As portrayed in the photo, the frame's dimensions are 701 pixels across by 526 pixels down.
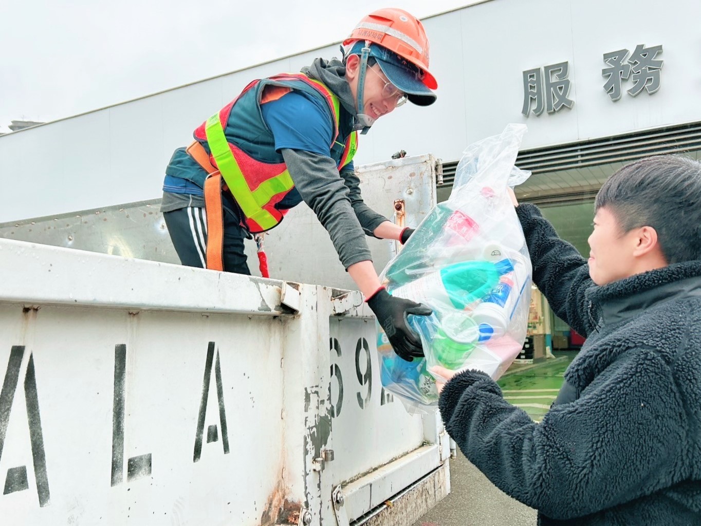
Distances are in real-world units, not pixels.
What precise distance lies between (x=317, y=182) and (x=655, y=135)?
5447mm

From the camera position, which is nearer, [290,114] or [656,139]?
[290,114]

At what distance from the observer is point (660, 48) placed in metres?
5.65

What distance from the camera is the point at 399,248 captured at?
7.62 feet

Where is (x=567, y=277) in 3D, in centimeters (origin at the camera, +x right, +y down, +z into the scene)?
(60, 4, 154)

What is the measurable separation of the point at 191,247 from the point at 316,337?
2.38 feet

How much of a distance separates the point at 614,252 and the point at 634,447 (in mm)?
366

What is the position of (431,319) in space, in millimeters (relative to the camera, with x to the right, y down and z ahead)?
(210, 148, 1445)

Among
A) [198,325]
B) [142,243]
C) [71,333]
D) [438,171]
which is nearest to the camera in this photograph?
[71,333]

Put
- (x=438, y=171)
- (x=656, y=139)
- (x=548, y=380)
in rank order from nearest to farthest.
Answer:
(x=438, y=171), (x=656, y=139), (x=548, y=380)

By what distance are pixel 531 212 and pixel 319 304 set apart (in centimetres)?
71

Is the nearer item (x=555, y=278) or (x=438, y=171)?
(x=555, y=278)

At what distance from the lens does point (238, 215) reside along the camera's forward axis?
204 centimetres

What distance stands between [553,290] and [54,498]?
1.29 metres

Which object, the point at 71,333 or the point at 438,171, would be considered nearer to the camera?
the point at 71,333

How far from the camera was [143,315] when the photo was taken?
1.08 metres

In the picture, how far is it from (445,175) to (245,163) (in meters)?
5.34

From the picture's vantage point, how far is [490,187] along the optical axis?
1640 millimetres

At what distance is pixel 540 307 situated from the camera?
26.9 feet

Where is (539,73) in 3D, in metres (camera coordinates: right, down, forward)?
(2.13, -2.14, 6.28)

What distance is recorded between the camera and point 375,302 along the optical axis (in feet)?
4.91

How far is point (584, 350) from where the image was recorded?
1080mm

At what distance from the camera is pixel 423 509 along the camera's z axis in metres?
2.25
